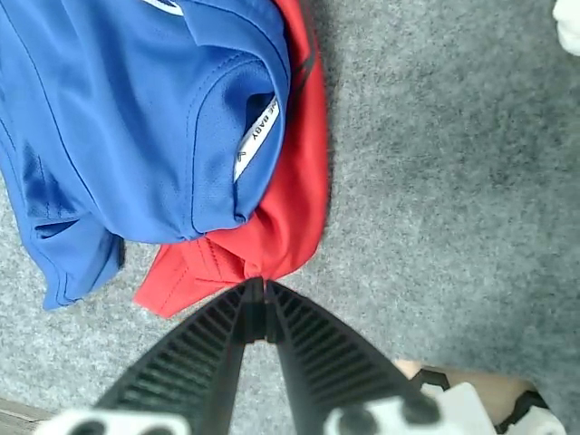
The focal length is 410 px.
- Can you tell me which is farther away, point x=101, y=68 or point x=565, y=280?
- Point x=565, y=280
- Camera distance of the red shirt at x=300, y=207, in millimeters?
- 205 millimetres
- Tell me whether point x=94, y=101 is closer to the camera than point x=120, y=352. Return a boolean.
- True
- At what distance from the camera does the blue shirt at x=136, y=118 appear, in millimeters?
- 180 millimetres
